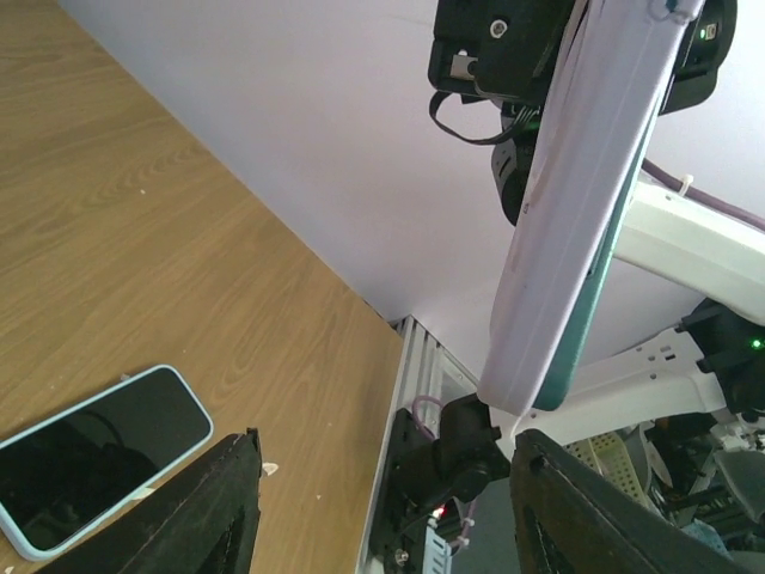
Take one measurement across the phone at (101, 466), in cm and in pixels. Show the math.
Real span ≈ 7.5 cm
Endpoints: (62, 412), (126, 501)
Span in pixels = √((126 - 62)² + (501 - 412)²) = 110 px
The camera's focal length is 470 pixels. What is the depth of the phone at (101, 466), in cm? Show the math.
Depth = focal length × real span / span in pixels = 470 × 7.5 / 110 = 32.0 cm
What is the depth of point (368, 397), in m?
0.594
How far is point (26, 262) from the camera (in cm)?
36.6
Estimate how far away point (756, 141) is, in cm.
57.8
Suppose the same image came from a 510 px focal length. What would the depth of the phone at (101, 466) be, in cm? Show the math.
Depth = focal length × real span / span in pixels = 510 × 7.5 / 110 = 34.8 cm
